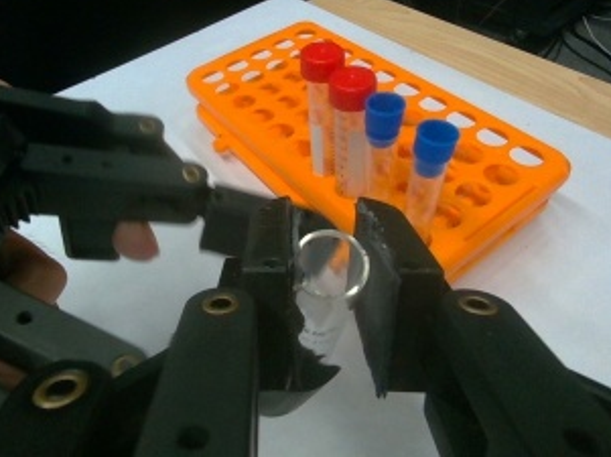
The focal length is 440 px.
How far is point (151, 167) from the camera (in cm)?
13.0
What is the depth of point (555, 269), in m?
0.249
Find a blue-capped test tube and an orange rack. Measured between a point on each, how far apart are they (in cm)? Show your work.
Blue-capped test tube: pixel (437, 137), depth ≈ 16.6 cm
Orange rack: pixel (508, 171), depth ≈ 24.0 cm
Gap in the image plane ≈ 6.6 cm
Depth gap = 24.0 - 16.6 = 7.4 cm
Straight-line distance = sqrt(gap in the image plane^2 + depth gap^2) = sqrt(6.6^2 + 7.4^2) = 9.9 cm
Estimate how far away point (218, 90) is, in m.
0.324
